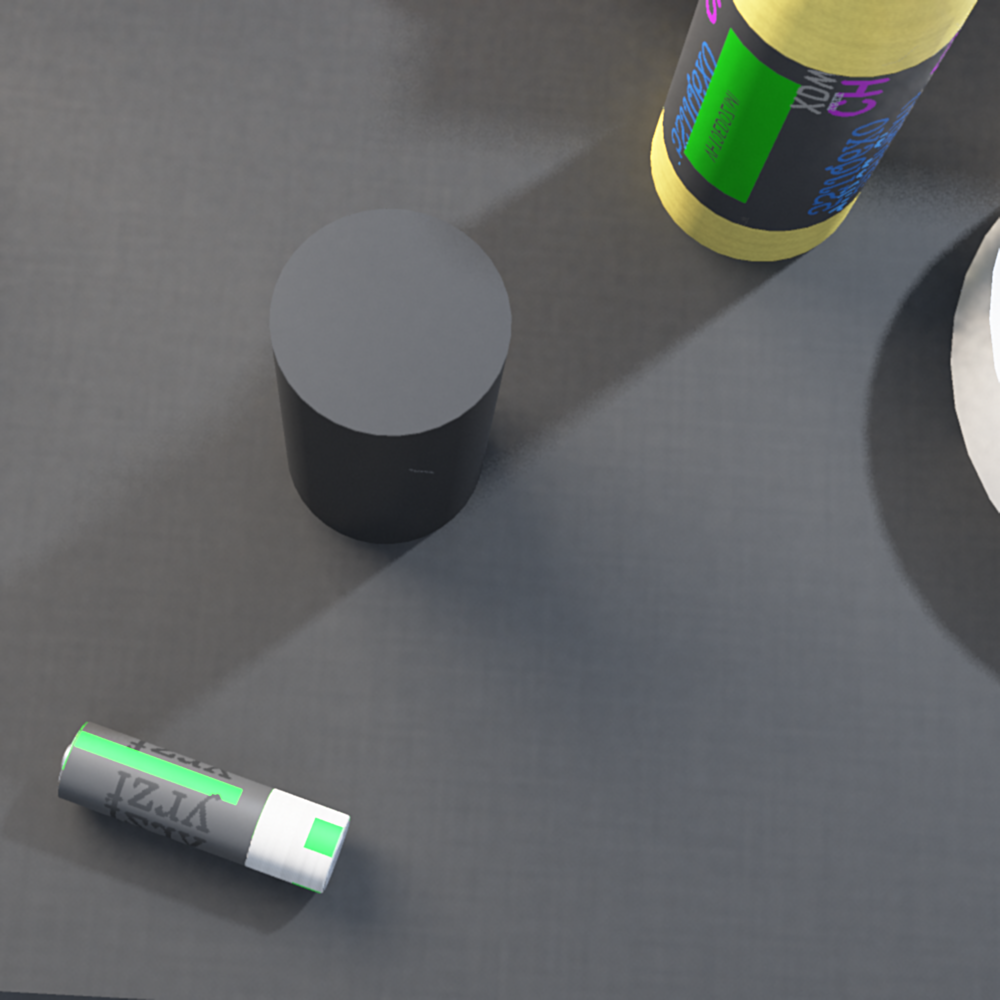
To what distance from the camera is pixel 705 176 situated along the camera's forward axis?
0.349 m

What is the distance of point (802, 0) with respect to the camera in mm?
285

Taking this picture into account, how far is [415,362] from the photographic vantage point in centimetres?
28.9

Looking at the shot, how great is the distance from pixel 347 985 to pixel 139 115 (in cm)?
17.4

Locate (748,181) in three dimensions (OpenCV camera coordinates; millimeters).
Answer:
(46, -59, 341)

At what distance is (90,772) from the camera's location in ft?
1.059

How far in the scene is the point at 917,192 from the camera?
0.379 metres

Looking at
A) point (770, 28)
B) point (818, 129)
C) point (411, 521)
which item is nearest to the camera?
point (770, 28)

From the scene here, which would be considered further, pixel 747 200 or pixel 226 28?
pixel 226 28

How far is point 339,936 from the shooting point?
0.332 m

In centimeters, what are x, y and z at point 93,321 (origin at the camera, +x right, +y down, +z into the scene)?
(-7.9, -3.5, 35.9)

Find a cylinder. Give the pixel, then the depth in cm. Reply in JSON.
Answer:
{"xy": [388, 371], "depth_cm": 28.8}

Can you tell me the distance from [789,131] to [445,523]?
97 millimetres

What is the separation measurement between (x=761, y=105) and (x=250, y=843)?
154mm

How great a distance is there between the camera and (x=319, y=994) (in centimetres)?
32.9

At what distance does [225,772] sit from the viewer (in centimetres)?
32.9

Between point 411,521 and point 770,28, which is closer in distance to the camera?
point 770,28
